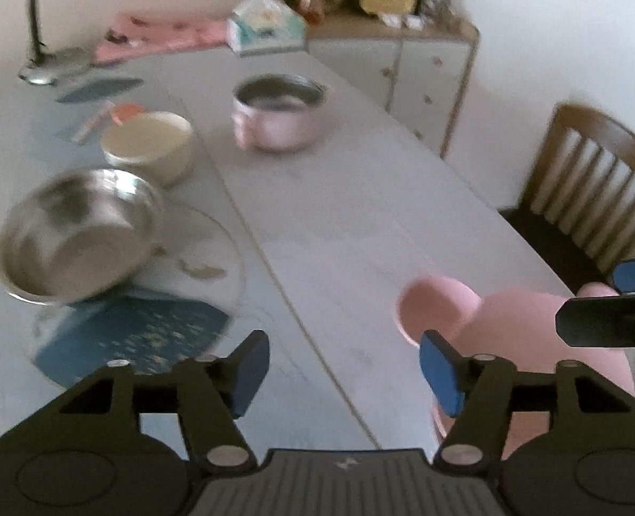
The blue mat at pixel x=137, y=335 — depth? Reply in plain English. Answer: Relative to the camera, the blue mat at pixel x=137, y=335 sits at a depth of 32.9 centimeters.
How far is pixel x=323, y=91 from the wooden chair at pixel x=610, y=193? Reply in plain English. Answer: A straight line from pixel x=323, y=91 to the wooden chair at pixel x=610, y=193 would be 83.5 centimeters long.
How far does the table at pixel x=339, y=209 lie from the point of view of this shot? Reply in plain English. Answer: The depth of the table at pixel x=339, y=209 is 46.6 centimeters.
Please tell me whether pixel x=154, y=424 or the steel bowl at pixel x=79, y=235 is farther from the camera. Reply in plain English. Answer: Depth comparison of pixel x=154, y=424 and the steel bowl at pixel x=79, y=235: the farther is the steel bowl at pixel x=79, y=235.
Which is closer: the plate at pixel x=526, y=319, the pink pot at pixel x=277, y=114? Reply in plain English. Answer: Of the plate at pixel x=526, y=319 and the pink pot at pixel x=277, y=114, nearest the camera position is the plate.
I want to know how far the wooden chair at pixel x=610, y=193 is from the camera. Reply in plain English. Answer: Judging by eye, the wooden chair at pixel x=610, y=193 is 84.3 centimeters from the camera.
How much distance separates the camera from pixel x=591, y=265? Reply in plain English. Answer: From where the picture was taken, pixel x=591, y=265 is about 90.6 centimeters away.
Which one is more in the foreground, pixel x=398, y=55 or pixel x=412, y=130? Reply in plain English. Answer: Checking pixel x=398, y=55 against pixel x=412, y=130, the one with less depth is pixel x=398, y=55.
